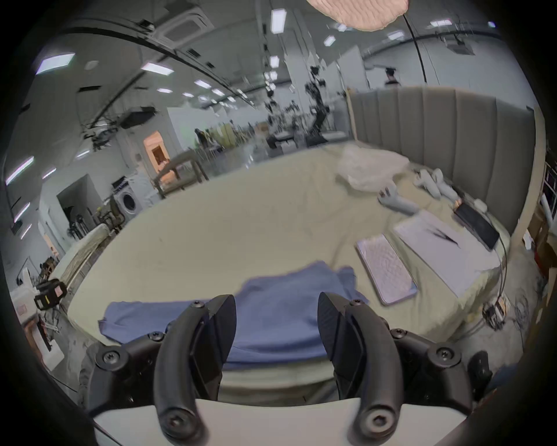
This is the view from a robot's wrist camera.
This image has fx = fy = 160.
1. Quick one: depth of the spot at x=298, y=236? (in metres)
I'd estimate 0.40 metres.
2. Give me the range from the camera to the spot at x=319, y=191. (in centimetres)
Looks like 55 centimetres.
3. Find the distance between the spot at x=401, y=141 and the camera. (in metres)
Maybe 0.58 metres.
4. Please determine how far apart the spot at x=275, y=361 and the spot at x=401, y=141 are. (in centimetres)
Approximately 93 centimetres.
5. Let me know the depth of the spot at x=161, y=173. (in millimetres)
I'd estimate 1699 millimetres.
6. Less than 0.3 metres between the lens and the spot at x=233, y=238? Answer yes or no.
No
